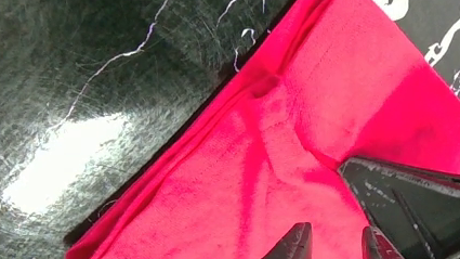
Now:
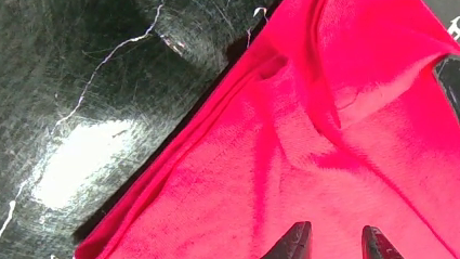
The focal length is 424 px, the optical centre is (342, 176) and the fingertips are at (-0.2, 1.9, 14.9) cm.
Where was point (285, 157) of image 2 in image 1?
[272, 171]
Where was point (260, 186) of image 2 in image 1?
[247, 198]
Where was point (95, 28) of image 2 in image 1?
[90, 42]
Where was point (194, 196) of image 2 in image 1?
[184, 205]
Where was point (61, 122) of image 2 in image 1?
[51, 130]
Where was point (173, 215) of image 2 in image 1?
[163, 222]
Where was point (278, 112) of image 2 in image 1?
[268, 128]
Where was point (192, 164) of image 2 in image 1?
[183, 174]
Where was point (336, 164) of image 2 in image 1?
[320, 179]
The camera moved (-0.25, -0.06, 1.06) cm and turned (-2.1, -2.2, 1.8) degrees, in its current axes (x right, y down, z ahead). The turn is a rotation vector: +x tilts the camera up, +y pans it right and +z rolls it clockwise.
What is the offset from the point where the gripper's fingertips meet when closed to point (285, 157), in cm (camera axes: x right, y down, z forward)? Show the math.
Match in image 1: (272, 171)
Lens distortion: small
Without the rotation = (272, 171) rotated by (2.1, 2.2, -1.8) degrees = (288, 157)
Parallax in x = 288 - 285 = 3 px, too small to triangulate
Depth by eye ~ 22.6 cm
Right of the camera = (x - centre x) * depth / focal length = (285 - 342) * 22.6 / 424 = -3.0 cm
Down from the camera = (y - centre y) * depth / focal length = (157 - 176) * 22.6 / 424 = -1.0 cm
From the fingertips = (right, down, depth) - fingertips = (-3.0, -1.0, 22.6) - (-0.2, 1.9, 14.9) = (-2.8, -2.9, 7.7) cm
Between the fingers? no
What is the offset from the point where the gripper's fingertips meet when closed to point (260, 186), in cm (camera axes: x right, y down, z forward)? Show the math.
Match in image 1: (247, 198)
Lens distortion: small
Without the rotation = (247, 198) rotated by (2.1, 2.2, -1.8) degrees = (265, 185)
Parallax in x = 265 - 260 = 5 px, too small to triangulate
Depth by eye ~ 22.9 cm
Right of the camera = (x - centre x) * depth / focal length = (260 - 342) * 22.9 / 424 = -4.4 cm
Down from the camera = (y - centre y) * depth / focal length = (186 - 176) * 22.9 / 424 = 0.5 cm
From the fingertips = (right, down, depth) - fingertips = (-4.4, 0.5, 22.9) - (-0.2, 1.9, 14.9) = (-4.2, -1.4, 8.0) cm
Between the fingers? no
